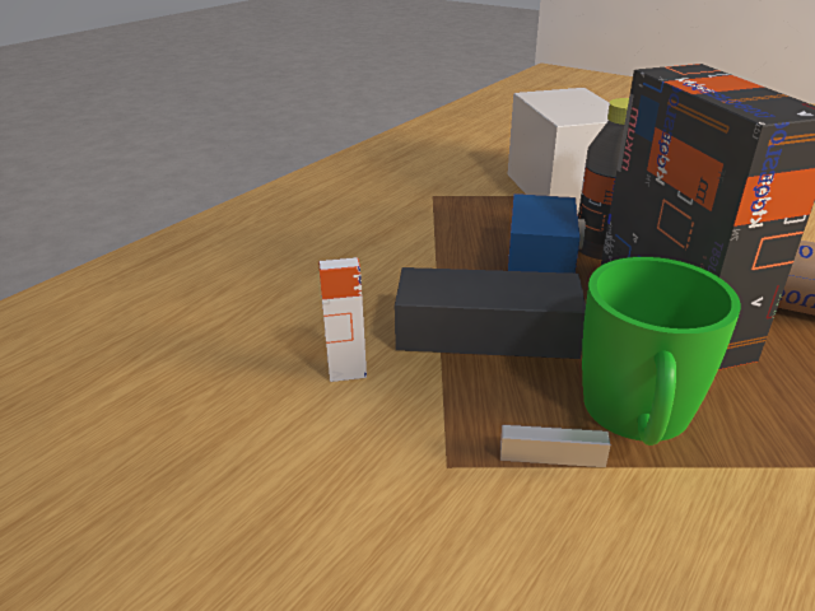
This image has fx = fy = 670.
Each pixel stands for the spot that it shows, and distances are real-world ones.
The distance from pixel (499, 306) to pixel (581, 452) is 12.0 centimetres.
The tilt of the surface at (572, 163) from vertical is 0 deg.
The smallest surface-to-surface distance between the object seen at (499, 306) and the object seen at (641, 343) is 1.5 centimetres.
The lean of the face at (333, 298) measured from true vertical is 0 deg.
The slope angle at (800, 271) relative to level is 56 deg.
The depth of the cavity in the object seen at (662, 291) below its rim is 8.0 centimetres.
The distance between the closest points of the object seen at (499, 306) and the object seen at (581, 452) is 9.2 centimetres.
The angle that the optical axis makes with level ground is 33 deg.
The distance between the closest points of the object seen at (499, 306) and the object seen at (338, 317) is 2.8 centimetres.
